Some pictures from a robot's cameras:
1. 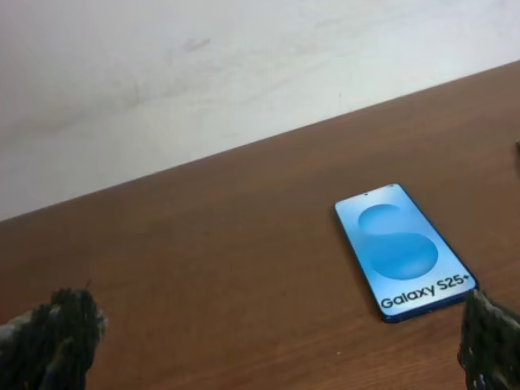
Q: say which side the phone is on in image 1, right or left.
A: Right.
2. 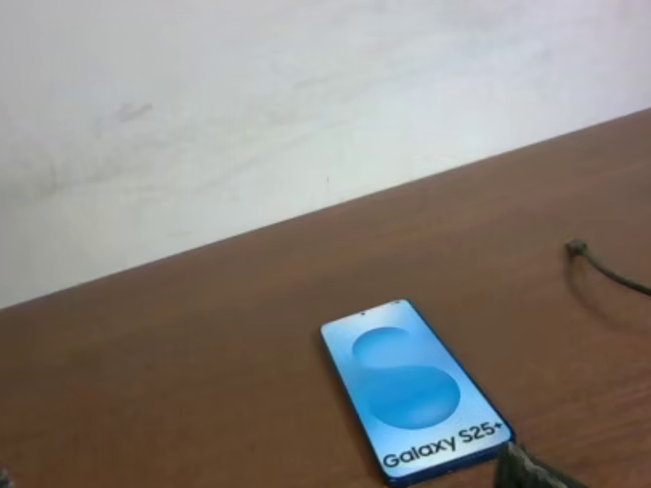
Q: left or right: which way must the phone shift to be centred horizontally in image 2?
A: Left.
